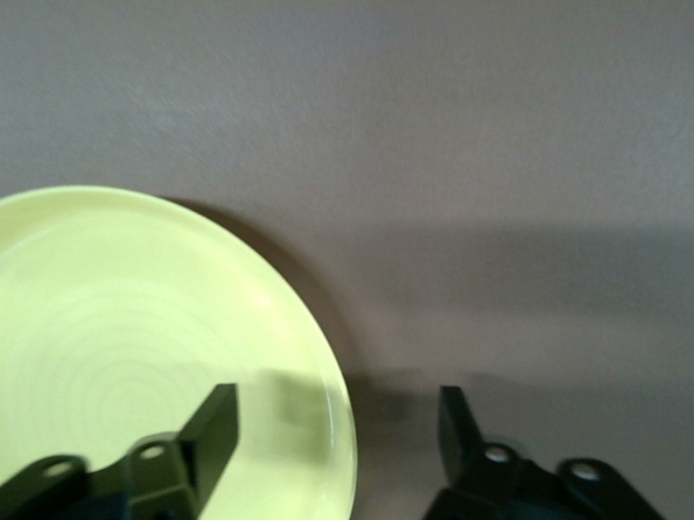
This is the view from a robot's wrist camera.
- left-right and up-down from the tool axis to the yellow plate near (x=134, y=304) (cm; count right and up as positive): (-7.9, 3.5)
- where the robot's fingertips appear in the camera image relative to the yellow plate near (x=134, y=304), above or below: below
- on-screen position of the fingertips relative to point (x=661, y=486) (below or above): above
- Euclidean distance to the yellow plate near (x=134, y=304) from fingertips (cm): 8.7
